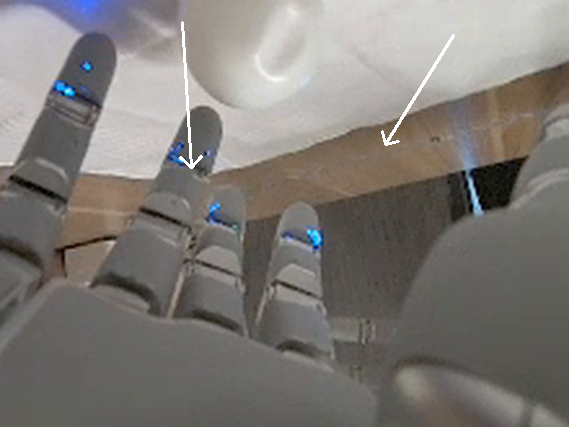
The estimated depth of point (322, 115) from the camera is 0.336 m.
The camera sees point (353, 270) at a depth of 1.880 m.
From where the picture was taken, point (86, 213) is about 0.508 m away.
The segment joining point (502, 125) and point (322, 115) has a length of 0.196 m.
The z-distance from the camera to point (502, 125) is 0.464 m.
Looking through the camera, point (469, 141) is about 0.499 m away.
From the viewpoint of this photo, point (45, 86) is 0.221 m away.
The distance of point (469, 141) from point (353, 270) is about 1.399 m.
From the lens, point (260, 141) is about 0.366 m away.
